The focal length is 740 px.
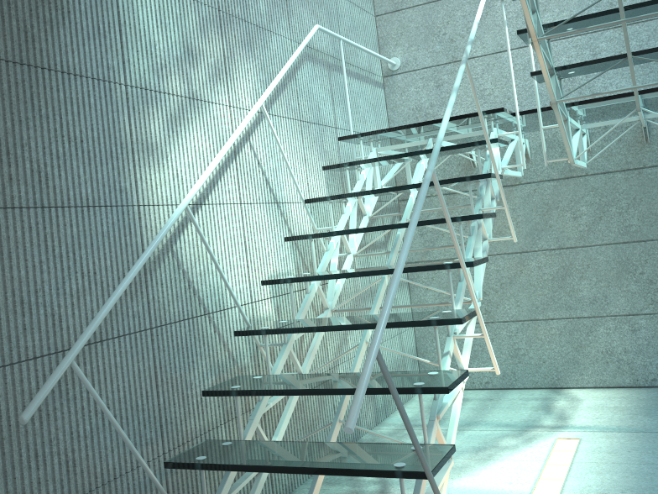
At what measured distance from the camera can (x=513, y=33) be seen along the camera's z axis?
444 cm

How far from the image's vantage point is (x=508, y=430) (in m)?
3.74

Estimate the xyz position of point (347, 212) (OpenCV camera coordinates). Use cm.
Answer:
(8, -16, 345)

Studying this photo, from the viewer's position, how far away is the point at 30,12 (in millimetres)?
2058

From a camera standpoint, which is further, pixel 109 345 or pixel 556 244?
pixel 556 244

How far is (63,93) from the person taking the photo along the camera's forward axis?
2.15m

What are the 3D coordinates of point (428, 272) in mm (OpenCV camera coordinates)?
(626, 159, 4749)

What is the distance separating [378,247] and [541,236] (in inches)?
38.2

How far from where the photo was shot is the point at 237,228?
297 centimetres

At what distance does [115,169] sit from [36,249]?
0.43 m

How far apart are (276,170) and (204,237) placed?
32.8 inches

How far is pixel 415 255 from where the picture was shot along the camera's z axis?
4.78 metres

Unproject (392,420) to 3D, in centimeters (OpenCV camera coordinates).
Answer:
(34, 94, 417)

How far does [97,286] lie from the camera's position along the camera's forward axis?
87.1 inches

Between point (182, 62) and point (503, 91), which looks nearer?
point (182, 62)

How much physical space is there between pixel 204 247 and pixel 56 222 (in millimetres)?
731

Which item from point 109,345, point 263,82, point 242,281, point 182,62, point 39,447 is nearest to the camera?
point 39,447

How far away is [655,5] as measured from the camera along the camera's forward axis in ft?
9.60

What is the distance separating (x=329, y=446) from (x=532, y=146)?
9.09ft

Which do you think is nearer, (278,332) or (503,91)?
(278,332)

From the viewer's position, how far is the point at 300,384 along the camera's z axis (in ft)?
7.87

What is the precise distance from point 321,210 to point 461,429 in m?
1.30

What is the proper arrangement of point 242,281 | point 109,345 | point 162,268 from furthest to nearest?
point 242,281
point 162,268
point 109,345
